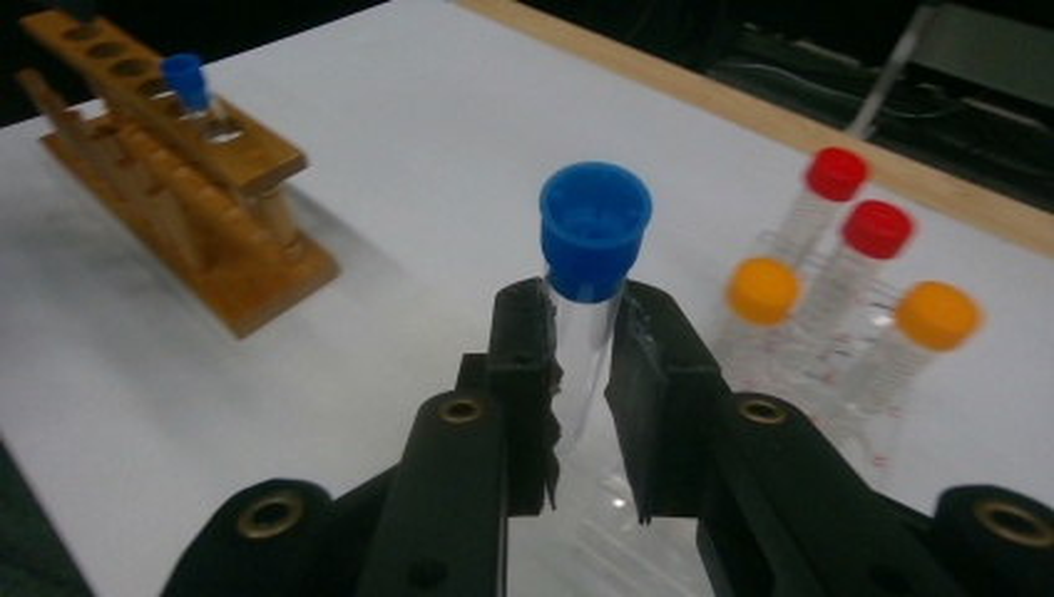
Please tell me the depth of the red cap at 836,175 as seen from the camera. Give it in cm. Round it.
I'd estimate 20 centimetres.
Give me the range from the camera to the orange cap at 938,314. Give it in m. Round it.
The depth is 0.16 metres.
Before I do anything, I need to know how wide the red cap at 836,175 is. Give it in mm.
Around 19 millimetres, I'd say.
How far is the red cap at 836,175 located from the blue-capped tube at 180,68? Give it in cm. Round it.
About 28 centimetres apart.
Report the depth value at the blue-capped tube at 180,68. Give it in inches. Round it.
About 10 inches from the camera.
